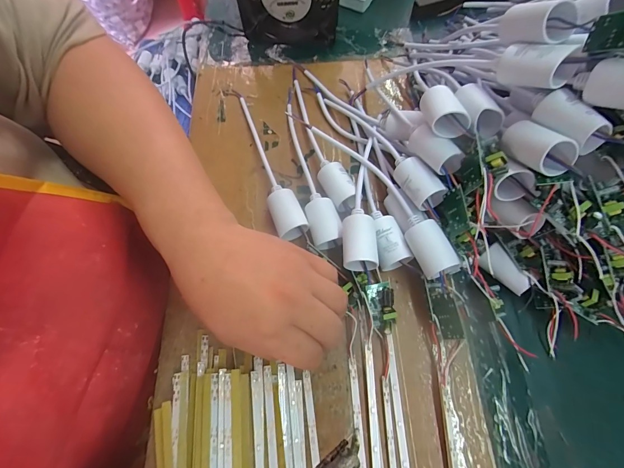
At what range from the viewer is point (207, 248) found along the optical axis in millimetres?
215

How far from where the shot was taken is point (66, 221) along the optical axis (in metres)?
0.221

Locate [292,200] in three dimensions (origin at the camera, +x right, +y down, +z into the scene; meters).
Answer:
(-0.018, -0.032, 0.303)

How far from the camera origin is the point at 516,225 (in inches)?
9.50

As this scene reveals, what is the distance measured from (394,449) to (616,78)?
28.9 centimetres

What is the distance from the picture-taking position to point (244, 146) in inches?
14.05

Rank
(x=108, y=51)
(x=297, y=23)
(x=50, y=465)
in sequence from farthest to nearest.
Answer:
(x=297, y=23), (x=108, y=51), (x=50, y=465)

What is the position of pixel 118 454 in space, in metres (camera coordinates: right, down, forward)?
(-0.154, 0.175, 0.252)

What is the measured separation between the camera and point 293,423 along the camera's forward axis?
24.7 centimetres

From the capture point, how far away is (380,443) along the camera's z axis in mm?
237

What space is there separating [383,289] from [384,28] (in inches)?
14.22

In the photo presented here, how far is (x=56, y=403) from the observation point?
212 millimetres

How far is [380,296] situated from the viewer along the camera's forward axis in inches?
10.45

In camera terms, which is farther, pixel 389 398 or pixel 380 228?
pixel 380 228

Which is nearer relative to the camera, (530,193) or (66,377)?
(66,377)

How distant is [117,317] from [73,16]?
0.235 metres

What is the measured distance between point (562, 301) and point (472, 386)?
0.098 m

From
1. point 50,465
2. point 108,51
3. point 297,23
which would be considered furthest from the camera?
point 297,23

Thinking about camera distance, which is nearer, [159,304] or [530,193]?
[530,193]

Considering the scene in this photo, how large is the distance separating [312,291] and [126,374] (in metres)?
0.160

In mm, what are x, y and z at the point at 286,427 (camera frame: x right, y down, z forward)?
(-20, 149, 244)

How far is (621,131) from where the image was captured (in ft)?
0.706

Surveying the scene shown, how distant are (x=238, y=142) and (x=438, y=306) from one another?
0.267m
